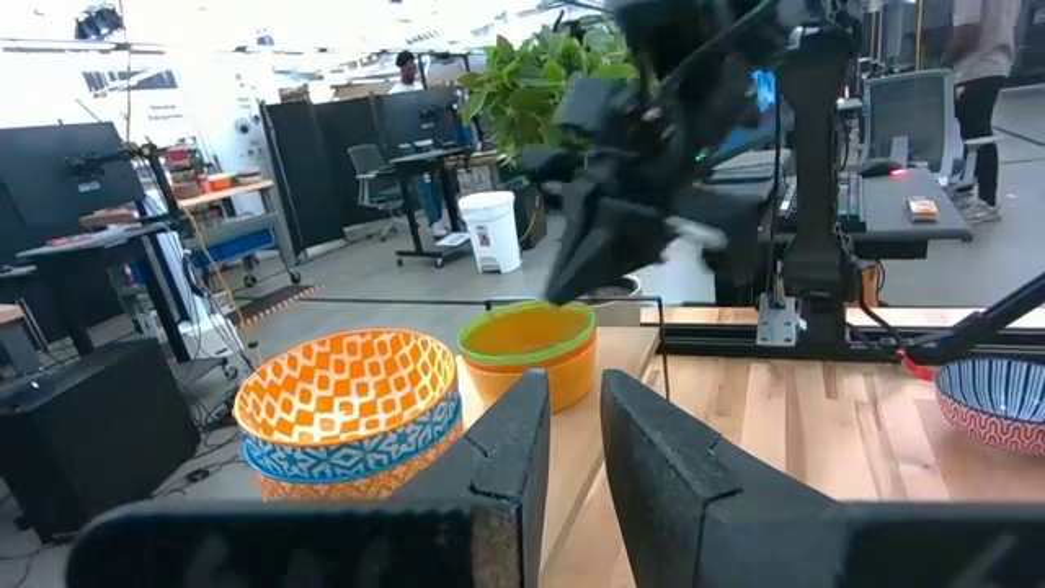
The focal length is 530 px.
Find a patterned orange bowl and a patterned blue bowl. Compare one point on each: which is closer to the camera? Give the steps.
Patterned orange bowl: pixel (346, 410), depth ≈ 33.8 cm
Patterned blue bowl: pixel (329, 464), depth ≈ 24.2 cm
Compare the depths: 24.2 < 33.8
Closer: patterned blue bowl
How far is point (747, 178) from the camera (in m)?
1.155
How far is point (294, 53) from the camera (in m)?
5.030
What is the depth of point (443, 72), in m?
5.028
